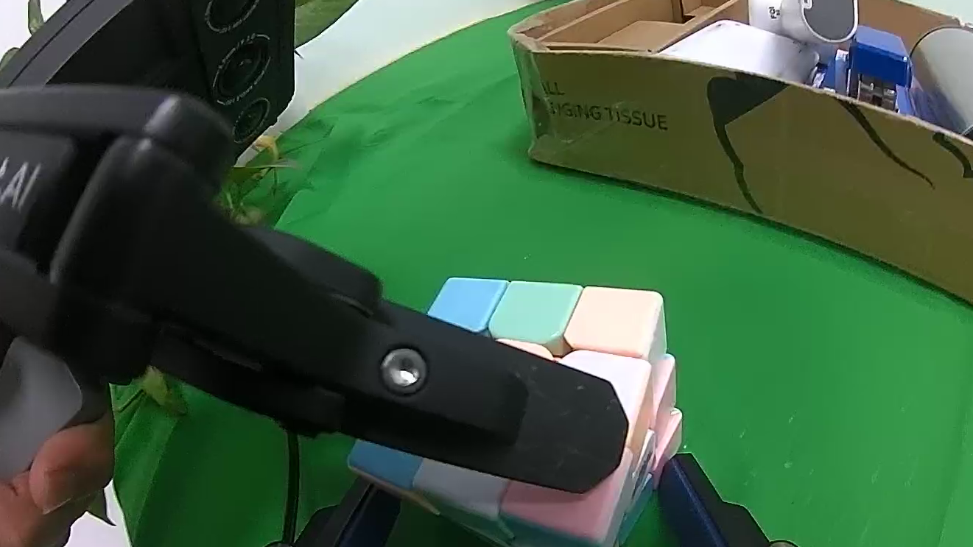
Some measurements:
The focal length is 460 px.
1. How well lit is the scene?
It is brightly lit, with the green surface and the cube's colours showing clearly.
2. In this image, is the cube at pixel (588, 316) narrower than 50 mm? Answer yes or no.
yes
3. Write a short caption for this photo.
A black gripper reaches over a pastel puzzle cube on a green surface, with an open cardboard box behind it.
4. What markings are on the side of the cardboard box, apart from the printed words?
dark, curving painted-looking streaks
